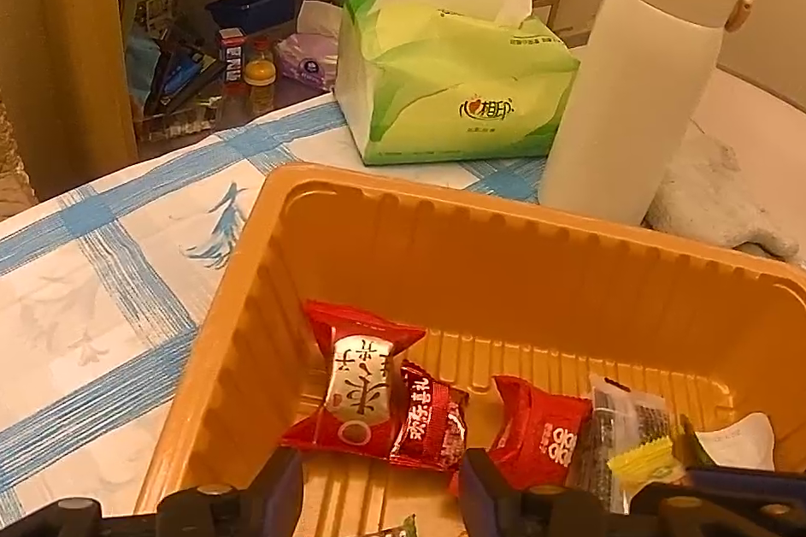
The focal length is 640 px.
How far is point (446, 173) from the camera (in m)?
0.386
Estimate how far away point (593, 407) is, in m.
0.255
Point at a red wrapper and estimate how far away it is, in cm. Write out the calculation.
Location: (359, 415)
Edge pixels: (342, 451), (365, 311)
Apparent span = √((365 − 342)² + (451 − 311)²) = 142 px
Actual span ≈ 5.9 cm
Depth = focal length × actual span ÷ apparent span = 640 × 5.9 ÷ 142 = 26.6 cm
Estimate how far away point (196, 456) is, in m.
0.182
